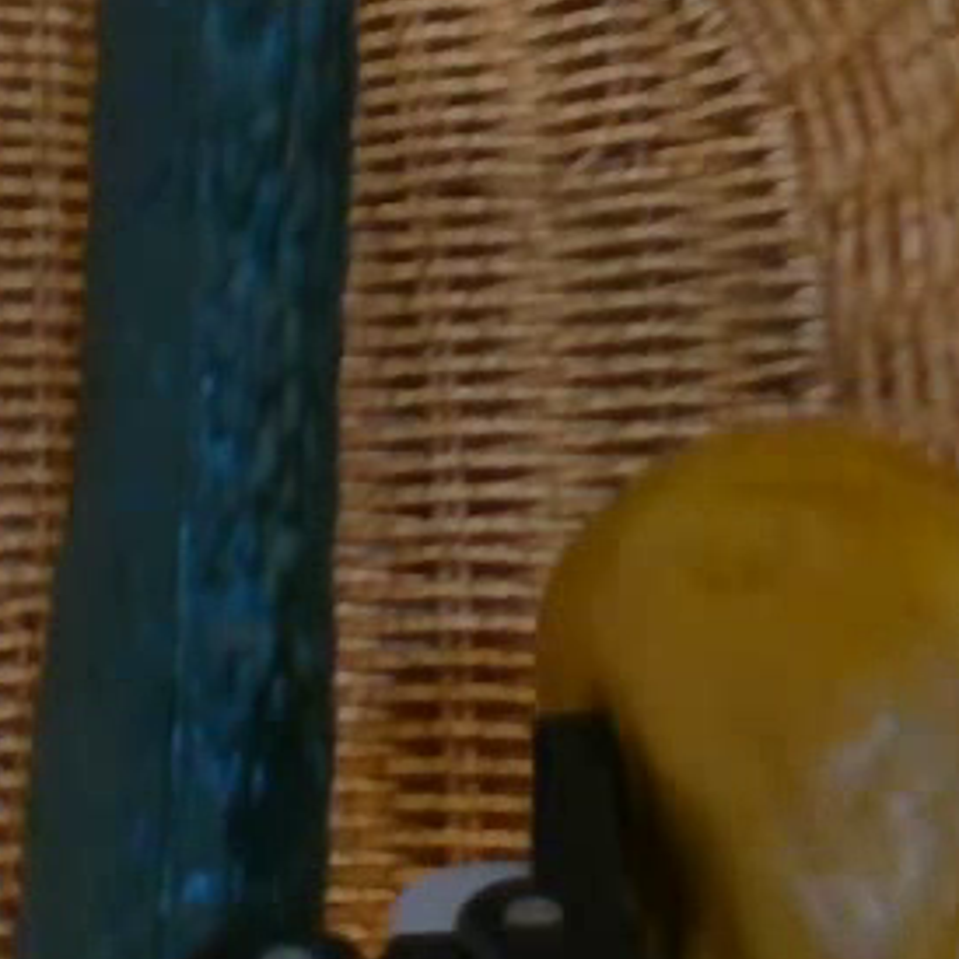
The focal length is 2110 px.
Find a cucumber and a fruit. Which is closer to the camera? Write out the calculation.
Cucumber: at (211, 383), depth ≈ 27.3 cm
Fruit: at (911, 771), depth ≈ 16.3 cm
Depths: 16.3 < 27.3
Closer to the camera: fruit
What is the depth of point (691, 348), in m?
0.334
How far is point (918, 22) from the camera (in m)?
0.332
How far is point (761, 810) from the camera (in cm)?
16.2
